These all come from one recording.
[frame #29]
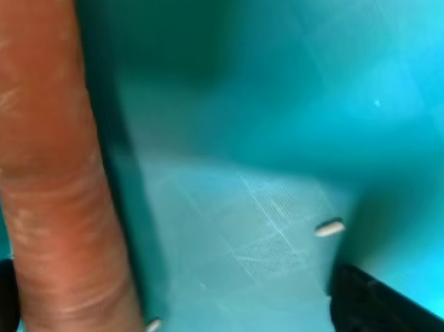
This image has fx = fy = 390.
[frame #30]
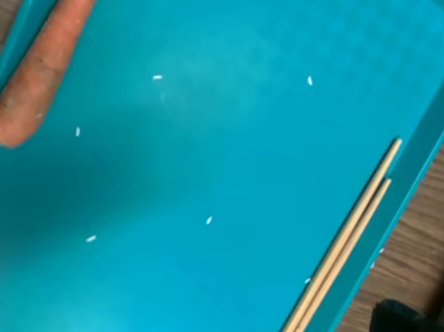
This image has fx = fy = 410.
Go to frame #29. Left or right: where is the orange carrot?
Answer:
left
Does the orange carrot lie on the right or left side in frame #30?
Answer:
left
